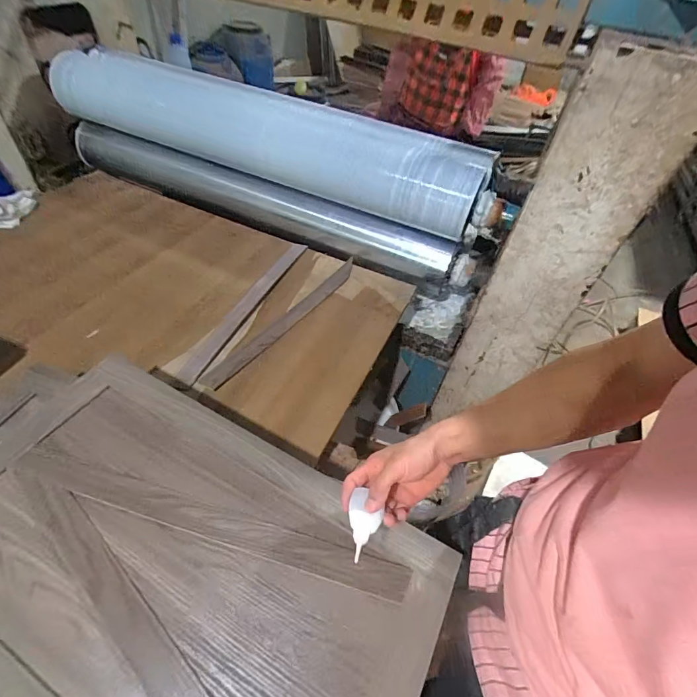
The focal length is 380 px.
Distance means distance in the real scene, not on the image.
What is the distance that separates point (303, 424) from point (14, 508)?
43.1cm

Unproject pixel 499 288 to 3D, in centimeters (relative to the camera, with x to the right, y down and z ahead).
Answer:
(32.0, -12.7, 81.4)

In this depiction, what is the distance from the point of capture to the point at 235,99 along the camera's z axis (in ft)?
3.47

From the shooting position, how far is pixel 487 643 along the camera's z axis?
439mm

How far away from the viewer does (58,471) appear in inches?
21.33

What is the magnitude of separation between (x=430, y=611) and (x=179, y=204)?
1267 mm

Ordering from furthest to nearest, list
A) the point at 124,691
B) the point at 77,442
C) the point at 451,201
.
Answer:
the point at 451,201
the point at 77,442
the point at 124,691

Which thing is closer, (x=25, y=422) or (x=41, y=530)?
(x=41, y=530)

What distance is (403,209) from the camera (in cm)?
95.6

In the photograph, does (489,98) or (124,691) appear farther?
(489,98)

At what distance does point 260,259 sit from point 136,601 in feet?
2.74

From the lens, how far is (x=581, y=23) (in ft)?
2.07

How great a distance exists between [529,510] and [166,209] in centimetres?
125.5

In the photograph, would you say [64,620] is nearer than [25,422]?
Yes

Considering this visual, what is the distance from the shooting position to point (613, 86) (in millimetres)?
535

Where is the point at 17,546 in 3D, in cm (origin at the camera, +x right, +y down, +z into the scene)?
(-41.0, 24.5, 47.6)

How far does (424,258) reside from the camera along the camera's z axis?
1.04 m

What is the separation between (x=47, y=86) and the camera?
1.24 metres

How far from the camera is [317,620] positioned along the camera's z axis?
452 mm

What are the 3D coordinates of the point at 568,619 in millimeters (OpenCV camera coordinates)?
(158, 194, 276)

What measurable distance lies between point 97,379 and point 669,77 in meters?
0.94

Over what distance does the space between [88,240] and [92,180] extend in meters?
0.25

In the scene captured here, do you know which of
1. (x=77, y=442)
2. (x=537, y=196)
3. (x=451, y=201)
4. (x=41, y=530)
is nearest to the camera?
(x=41, y=530)
